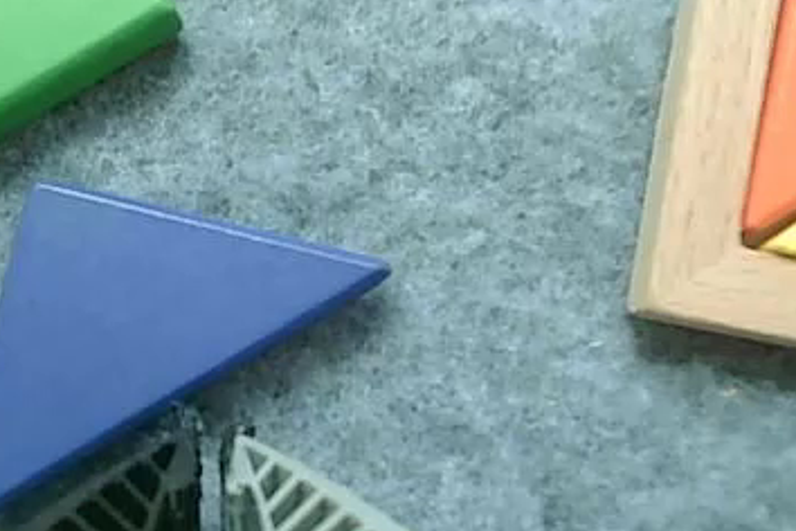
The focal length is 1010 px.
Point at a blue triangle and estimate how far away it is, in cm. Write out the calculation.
Position in the image: (133, 300)
Edges: (39, 185), (169, 404)
Size in the image = sqrt((169 - 39)^2 + (404 - 185)^2) = 255 px
True size ≈ 3.3 cm
Distance from the camera = focal length * true size / size in the image = 1010 * 3.3 / 255 = 13.1 cm
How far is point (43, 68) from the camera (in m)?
0.132
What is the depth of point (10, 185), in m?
0.140
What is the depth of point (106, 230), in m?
0.129
